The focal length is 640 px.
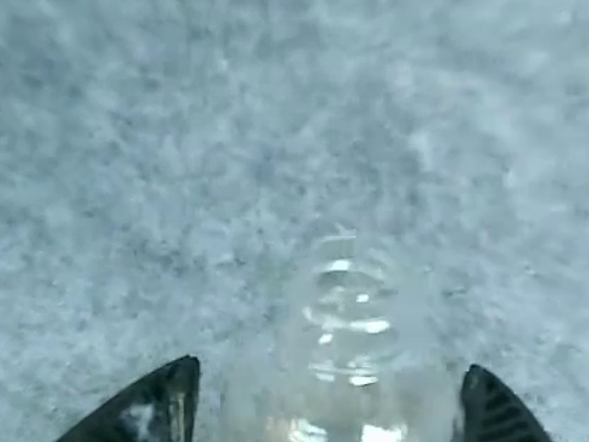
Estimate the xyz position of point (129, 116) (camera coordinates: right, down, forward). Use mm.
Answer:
(-27, -17, 104)

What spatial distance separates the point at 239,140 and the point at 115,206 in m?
0.026

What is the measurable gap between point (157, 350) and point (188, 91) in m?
0.055

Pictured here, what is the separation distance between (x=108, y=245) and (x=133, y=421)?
33 millimetres

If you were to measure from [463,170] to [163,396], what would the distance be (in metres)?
0.062

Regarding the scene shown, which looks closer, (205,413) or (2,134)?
(2,134)

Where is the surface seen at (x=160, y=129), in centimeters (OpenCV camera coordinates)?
(-2.2, -1.5, 10.4)

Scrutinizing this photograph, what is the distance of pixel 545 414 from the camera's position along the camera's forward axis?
128 mm

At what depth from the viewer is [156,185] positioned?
0.358ft

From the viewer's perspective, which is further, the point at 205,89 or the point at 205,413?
the point at 205,413

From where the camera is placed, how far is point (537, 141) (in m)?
0.102

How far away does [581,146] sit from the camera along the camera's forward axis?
0.102 meters

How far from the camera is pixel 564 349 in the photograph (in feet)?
0.393

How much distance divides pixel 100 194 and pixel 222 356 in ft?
0.132

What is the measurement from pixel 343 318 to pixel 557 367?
4.3cm

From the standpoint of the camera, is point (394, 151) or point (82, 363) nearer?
point (394, 151)

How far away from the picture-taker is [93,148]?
0.349 feet

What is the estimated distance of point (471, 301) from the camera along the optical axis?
0.116m

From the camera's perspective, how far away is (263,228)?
0.367 ft

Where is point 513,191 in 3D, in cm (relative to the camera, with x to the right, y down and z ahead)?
(3.5, -0.5, 10.6)

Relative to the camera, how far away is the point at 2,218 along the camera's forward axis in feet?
0.374
